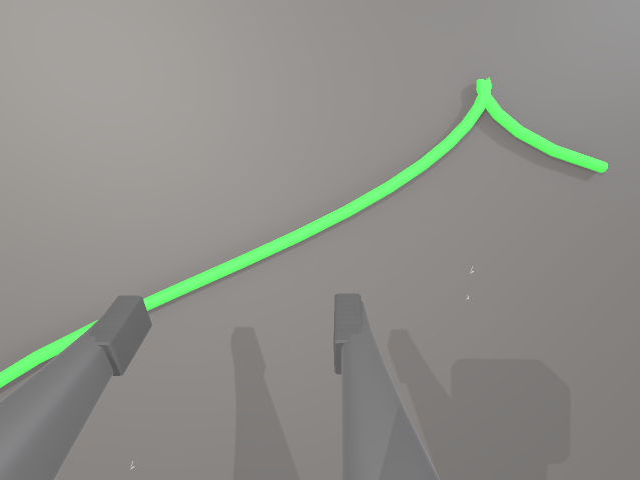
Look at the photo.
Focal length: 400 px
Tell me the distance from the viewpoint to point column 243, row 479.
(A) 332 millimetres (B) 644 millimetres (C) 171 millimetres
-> (C)
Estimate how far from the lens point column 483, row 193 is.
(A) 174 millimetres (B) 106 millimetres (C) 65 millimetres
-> (A)
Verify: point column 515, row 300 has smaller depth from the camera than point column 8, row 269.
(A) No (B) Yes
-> (A)
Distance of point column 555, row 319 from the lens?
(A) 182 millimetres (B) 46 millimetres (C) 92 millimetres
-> (A)
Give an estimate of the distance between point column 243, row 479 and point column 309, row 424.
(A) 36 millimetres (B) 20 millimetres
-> (A)
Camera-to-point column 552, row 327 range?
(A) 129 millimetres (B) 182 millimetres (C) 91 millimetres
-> (B)
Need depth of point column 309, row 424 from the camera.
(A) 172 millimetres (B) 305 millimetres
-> (A)
